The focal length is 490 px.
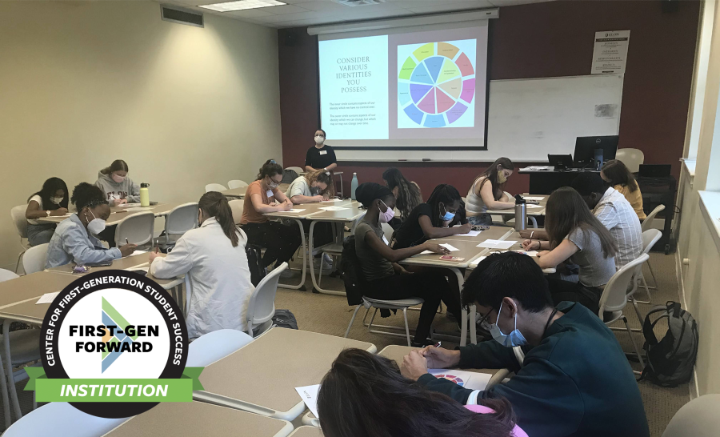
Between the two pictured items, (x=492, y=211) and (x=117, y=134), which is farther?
(x=117, y=134)

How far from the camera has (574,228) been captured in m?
2.91

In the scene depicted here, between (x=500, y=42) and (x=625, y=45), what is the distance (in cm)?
167

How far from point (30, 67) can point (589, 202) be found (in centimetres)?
588

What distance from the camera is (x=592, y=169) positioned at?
598cm

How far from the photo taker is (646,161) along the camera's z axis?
22.5 feet

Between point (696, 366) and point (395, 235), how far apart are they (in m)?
2.08

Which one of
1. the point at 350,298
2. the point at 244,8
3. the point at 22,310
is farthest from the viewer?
the point at 244,8

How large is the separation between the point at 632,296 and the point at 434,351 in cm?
228

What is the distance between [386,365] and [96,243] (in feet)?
9.64

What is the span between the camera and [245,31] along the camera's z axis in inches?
326

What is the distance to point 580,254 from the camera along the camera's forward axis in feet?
9.75

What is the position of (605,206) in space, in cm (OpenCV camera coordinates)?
(172, -9, 345)

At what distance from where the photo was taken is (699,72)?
559 cm

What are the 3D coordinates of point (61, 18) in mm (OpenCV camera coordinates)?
(-3453, -2306, 5691)

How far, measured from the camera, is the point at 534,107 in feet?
23.9

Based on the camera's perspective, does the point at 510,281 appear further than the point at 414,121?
No

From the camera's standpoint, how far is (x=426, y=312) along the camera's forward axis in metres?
3.41

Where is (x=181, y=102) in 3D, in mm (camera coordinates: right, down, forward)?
(-2642, -1708, 7277)

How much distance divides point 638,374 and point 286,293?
309 cm

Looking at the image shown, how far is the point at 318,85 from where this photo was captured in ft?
28.8

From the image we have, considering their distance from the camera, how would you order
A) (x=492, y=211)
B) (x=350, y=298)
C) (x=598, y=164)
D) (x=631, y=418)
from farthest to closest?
(x=598, y=164) → (x=492, y=211) → (x=350, y=298) → (x=631, y=418)

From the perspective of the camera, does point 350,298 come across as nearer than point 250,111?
Yes
